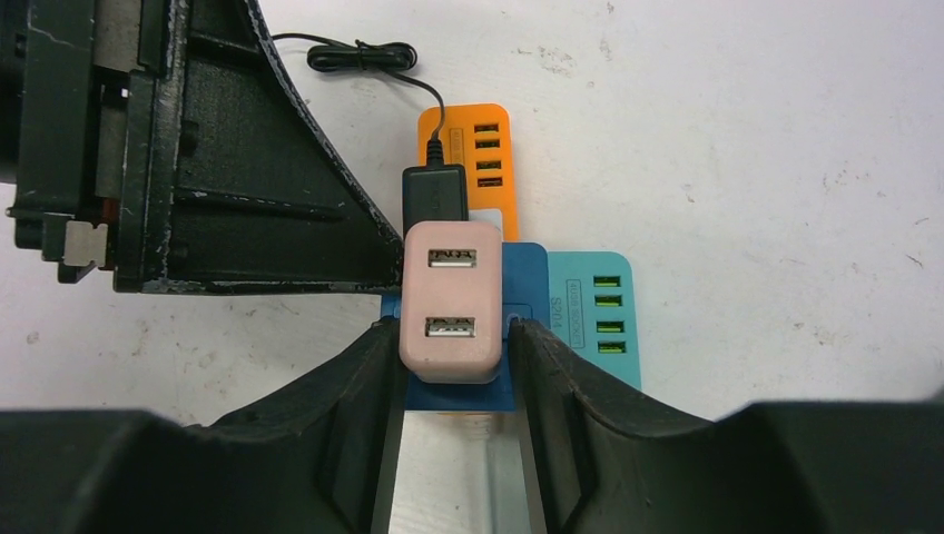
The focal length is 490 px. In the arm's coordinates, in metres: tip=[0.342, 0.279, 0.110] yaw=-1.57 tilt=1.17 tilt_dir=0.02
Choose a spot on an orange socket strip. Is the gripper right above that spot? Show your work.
Orange socket strip: pixel (477, 130)
Spot straight below the gripper: (458, 325)
Gap right in the picture: about 0.005 m
Gap up in the picture: about 0.116 m
Picture right, in the arm's axes = (cos(yaw), sin(yaw)) = (cos(-1.57), sin(-1.57)) = (0.001, -1.000)
Picture up, in the arm's axes = (-sin(yaw), cos(yaw)) = (1.000, 0.001)
Move = gap right * picture right + gap up * picture up = 0.005 * (0.001, -1.000) + 0.116 * (1.000, 0.001) = (0.116, -0.005) m
New position = tip + move = (0.342, 0.279) + (0.116, -0.005) = (0.458, 0.274) m
Distance to move = sqrt(0.116^2 + (-0.005)^2) = 0.116 m
Lined up (within 0.02 m)? 0.116 >= 0.02, so no
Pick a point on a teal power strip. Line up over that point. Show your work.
Teal power strip: pixel (591, 275)
Spot straight below the gripper: (458, 325)
Gap right in the picture: about 0.058 m
Gap up in the picture: about 0.036 m
Picture right, in the arm's axes = (cos(yaw), sin(yaw)) = (cos(-1.57), sin(-1.57)) = (0.001, -1.000)
Picture up, in the arm's axes = (-sin(yaw), cos(yaw)) = (1.000, 0.001)
Move = gap right * picture right + gap up * picture up = 0.058 * (0.001, -1.000) + 0.036 * (1.000, 0.001) = (0.036, -0.058) m
New position = tip + move = (0.342, 0.279) + (0.036, -0.058) = (0.378, 0.221) m
Distance to move = sqrt(0.036^2 + (-0.058)^2) = 0.068 m
Lined up already (within 0.02 m)? 0.068 >= 0.02, so no
